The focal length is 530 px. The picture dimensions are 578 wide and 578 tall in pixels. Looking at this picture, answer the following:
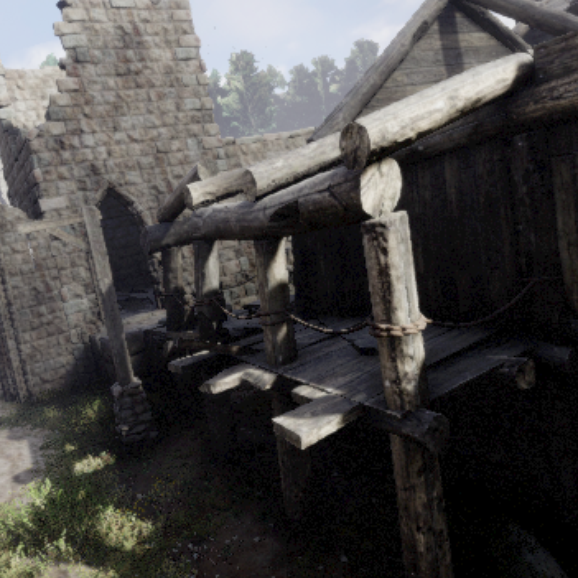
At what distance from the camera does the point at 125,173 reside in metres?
15.1

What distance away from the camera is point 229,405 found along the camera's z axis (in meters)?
9.35

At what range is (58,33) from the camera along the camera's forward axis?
45.7ft

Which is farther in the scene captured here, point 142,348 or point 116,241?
point 116,241

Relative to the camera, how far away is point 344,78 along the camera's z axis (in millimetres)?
69019

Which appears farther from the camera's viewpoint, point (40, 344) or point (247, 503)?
point (40, 344)

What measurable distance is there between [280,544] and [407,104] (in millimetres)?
5690

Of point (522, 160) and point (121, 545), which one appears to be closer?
point (522, 160)

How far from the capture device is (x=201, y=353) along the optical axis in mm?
8366

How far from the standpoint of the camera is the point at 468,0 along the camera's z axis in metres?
11.6

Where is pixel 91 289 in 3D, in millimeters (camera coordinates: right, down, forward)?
(-5667, -32, 14471)

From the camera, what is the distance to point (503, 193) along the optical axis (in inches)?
248

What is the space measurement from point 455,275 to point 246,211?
2.84 metres

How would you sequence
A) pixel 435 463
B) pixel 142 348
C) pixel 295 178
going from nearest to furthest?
pixel 435 463
pixel 295 178
pixel 142 348

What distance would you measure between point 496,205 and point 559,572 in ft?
12.7

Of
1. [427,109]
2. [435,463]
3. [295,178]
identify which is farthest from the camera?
[295,178]

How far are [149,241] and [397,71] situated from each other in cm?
630

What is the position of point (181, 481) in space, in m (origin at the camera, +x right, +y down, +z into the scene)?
(-1.83, 3.17, 8.92)

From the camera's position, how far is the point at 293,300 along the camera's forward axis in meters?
11.4

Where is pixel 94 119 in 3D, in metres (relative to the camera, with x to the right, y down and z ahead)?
(-5.74, -5.01, 14.56)

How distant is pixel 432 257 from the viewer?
740 cm

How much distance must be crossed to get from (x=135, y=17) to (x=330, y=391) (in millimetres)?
14375

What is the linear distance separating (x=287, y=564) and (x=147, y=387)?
7.15 meters
